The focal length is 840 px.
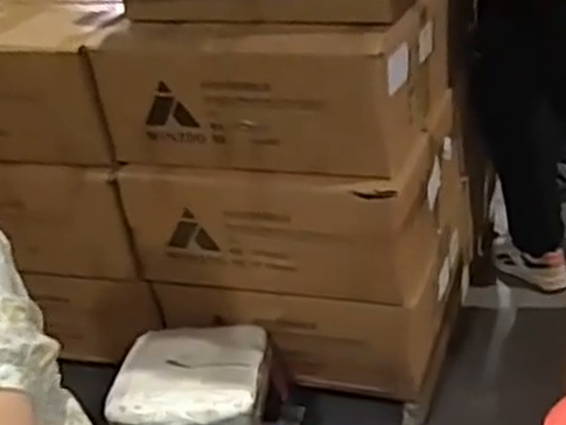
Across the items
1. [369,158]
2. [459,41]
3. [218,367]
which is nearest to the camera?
[369,158]

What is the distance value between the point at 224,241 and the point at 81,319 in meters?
0.406

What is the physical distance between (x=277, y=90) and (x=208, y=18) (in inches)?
7.16

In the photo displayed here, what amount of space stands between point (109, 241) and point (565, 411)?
906 millimetres

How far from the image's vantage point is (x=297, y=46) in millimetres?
1359

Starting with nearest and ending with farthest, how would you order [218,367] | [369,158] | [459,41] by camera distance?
[369,158] → [218,367] → [459,41]

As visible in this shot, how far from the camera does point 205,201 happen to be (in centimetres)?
155.8

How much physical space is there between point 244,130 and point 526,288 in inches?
35.87

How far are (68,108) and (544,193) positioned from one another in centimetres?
108.4

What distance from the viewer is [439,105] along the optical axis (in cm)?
166.0

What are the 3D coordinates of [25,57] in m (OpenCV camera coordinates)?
(-0.421, -0.255, 1.481)

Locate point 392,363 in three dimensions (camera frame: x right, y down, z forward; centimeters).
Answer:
(20.6, 28.4, 155.6)

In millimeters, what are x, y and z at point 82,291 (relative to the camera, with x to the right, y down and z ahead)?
(-396, 159, 1753)

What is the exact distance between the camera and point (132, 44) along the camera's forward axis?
57.45 inches

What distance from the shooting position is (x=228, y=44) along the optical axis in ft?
4.592

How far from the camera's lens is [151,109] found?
151.0 centimetres

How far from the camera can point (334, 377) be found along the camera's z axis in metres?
1.665

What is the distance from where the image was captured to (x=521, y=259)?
2017 mm

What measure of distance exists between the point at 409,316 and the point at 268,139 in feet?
1.296

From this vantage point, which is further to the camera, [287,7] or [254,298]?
[254,298]

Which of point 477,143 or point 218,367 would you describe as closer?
point 218,367

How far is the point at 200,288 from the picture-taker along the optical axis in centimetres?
166.4

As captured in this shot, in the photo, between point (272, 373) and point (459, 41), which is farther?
point (459, 41)
